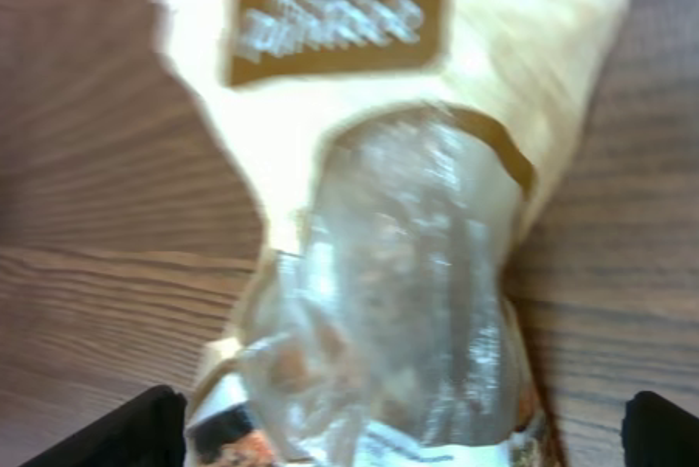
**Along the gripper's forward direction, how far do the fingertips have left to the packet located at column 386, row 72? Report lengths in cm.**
5.2 centimeters

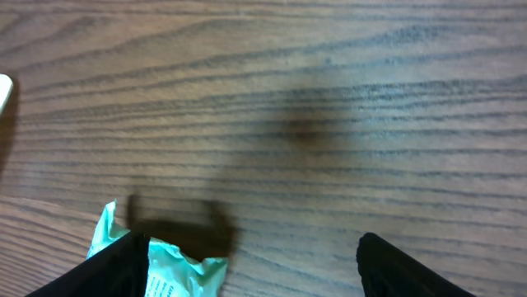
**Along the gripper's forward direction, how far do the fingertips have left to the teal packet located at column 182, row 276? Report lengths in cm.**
1.9 centimeters

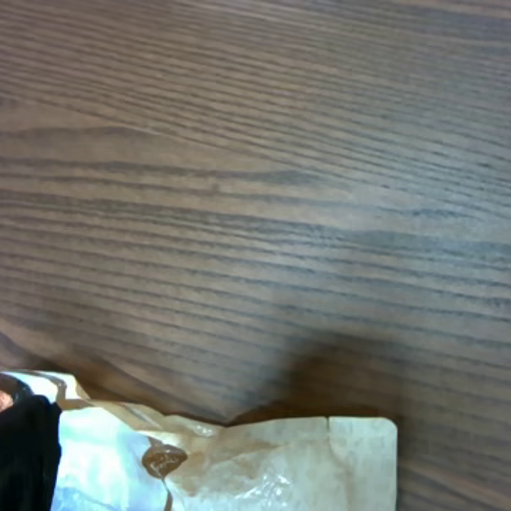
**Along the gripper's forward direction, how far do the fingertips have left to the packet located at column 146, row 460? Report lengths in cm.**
7.7 centimeters

